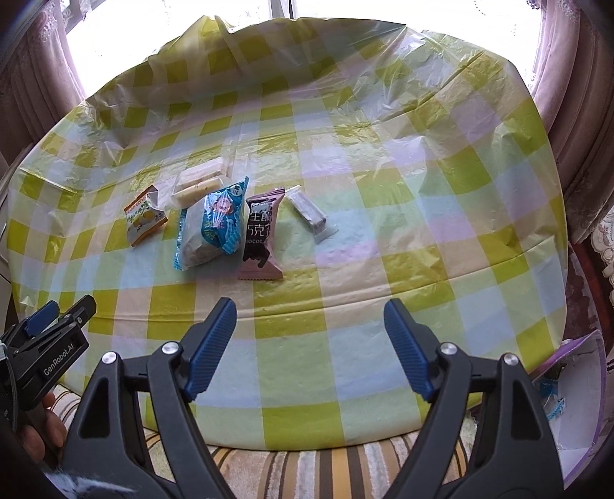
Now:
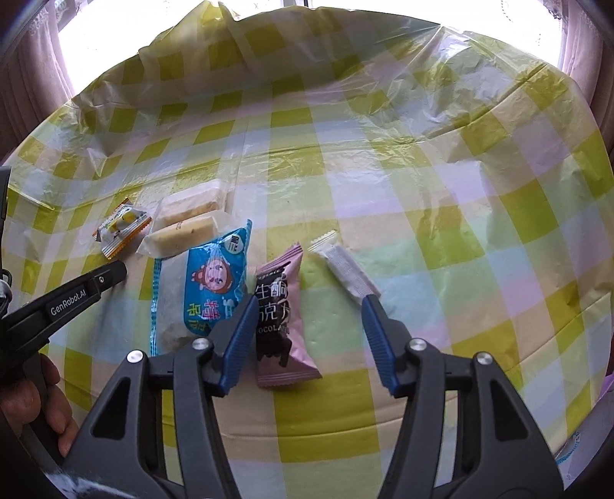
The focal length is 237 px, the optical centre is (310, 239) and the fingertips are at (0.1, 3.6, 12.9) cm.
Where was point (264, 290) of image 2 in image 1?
[256, 215]
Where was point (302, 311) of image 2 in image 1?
[275, 232]
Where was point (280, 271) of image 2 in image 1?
[268, 204]
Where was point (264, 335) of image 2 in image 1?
[252, 244]
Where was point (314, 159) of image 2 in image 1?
[291, 141]
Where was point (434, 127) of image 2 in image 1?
[387, 112]
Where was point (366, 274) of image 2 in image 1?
[318, 209]
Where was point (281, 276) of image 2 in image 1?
[269, 207]
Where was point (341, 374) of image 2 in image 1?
[299, 270]
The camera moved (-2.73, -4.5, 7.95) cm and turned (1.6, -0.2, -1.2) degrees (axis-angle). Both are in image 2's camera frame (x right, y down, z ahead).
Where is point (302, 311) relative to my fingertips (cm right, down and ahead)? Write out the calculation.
Same point in image 1: (275, 232)
Lens distortion: small
Without the rotation = (275, 232) rotated by (-1.6, 0.2, 1.2) degrees = (276, 238)
Parallax in y = 238 - 311 = -73 px
Pixels from centre = 238 - 239 = -1 px
Depth = (focal length · move down - pixels from centre · move ahead) / parallax = (237 · (-4.5) - (-1) · 7.95) / (-73) = (-1066.5 - (-7.95)) / (-73) = -1058.55 / (-73) = 14.5 cm
Right of the camera = (x - centre x) · depth / focal length = (302 - 310) · 14.5 / 237 = -0.5 cm
Down from the camera = (y - centre y) · depth / focal length = (311 - 239) · 14.5 / 237 = 4.4 cm
From the fingertips = (right, down, depth) - fingertips = (-0.5, 4.4, 14.5) - (0.1, 3.6, 12.9) = (-0.6, 0.8, 1.6) cm
Is that point where the fingertips would close? maybe
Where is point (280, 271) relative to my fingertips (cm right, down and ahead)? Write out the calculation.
Same point in image 1: (268, 204)
Lens distortion: small
Without the rotation = (268, 204) rotated by (-1.6, 0.2, 1.2) degrees = (270, 210)
Parallax in y = 210 - 271 = -61 px
Pixels from centre = 210 - 239 = -29 px
Depth = (focal length · move down - pixels from centre · move ahead) / parallax = (237 · (-4.5) - (-29) · 7.95) / (-61) = (-1066.5 - (-230.55)) / (-61) = -835.95 / (-61) = 13.7 cm
Right of the camera = (x - centre x) · depth / focal length = (280 - 310) · 13.7 / 237 = -1.7 cm
Down from the camera = (y - centre y) · depth / focal length = (271 - 239) · 13.7 / 237 = 1.8 cm
From the fingertips = (right, down, depth) - fingertips = (-1.7, 1.8, 13.7) - (0.1, 3.6, 12.9) = (-1.8, -1.8, 0.8) cm
Is that point where the fingertips would close? maybe
